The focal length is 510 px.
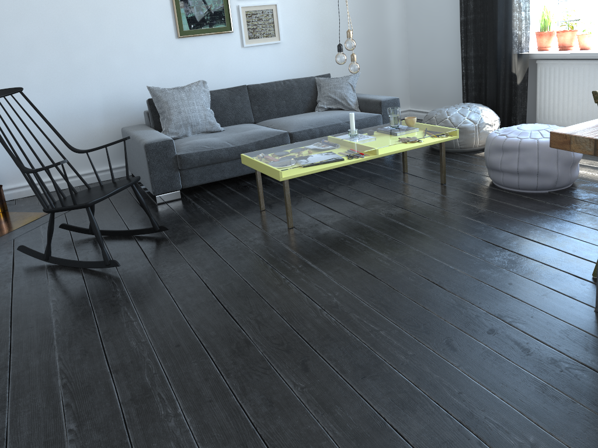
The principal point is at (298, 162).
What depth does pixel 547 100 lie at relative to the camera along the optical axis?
4.66 metres

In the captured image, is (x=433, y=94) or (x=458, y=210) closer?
(x=458, y=210)

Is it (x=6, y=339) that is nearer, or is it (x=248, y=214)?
(x=6, y=339)

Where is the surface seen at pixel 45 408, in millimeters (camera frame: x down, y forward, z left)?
(847, 1770, 873)

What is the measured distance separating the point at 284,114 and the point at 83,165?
6.30ft

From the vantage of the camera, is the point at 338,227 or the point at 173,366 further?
the point at 338,227

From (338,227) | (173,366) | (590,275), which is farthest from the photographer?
(338,227)

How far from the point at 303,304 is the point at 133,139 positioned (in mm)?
2444

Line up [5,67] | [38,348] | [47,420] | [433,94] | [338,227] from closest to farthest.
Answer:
1. [47,420]
2. [38,348]
3. [338,227]
4. [5,67]
5. [433,94]

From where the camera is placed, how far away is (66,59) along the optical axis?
446cm

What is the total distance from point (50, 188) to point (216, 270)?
2.60 m

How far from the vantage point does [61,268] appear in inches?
115

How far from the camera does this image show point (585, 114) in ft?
14.3

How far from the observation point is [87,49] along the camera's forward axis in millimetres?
4529

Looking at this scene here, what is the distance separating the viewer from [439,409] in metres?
1.59

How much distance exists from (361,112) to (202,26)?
1.74 meters

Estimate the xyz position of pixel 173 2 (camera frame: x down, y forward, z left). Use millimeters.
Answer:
(-1490, 4780, 1164)

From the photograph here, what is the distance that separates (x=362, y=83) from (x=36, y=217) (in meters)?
3.66

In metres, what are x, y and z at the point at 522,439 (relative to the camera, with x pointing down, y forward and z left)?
(0.78, 1.45, -0.63)

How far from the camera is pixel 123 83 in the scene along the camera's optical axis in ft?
15.5

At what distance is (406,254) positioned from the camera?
266 cm

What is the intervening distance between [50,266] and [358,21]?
13.6 ft

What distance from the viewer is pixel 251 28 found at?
5206mm
